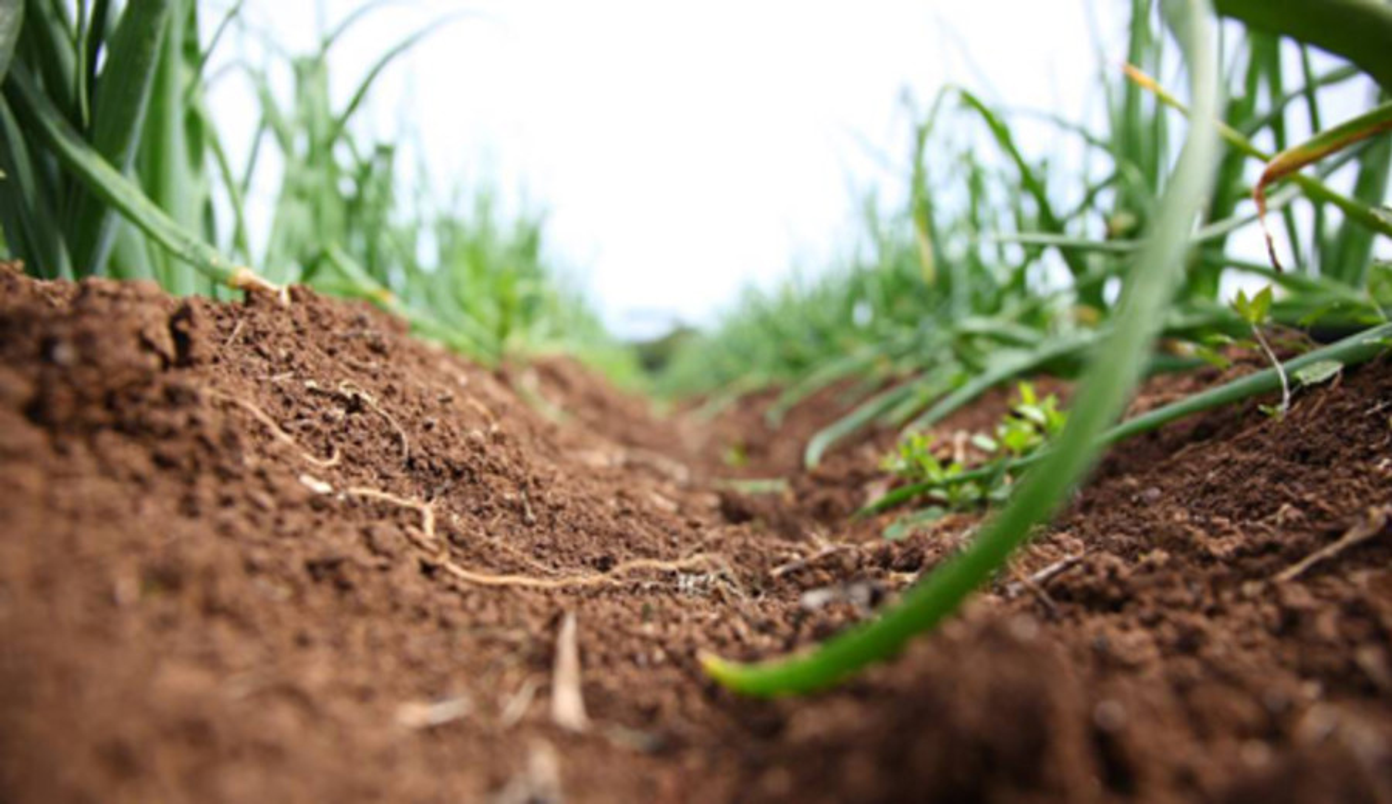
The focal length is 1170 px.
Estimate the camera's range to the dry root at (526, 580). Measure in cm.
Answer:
approx. 27.9 cm
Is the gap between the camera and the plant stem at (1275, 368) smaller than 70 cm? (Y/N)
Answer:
Y
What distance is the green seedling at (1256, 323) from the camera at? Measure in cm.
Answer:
approx. 35.9 cm
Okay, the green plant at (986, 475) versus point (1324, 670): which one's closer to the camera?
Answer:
point (1324, 670)
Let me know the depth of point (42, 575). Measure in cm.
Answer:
approx. 20.9 cm
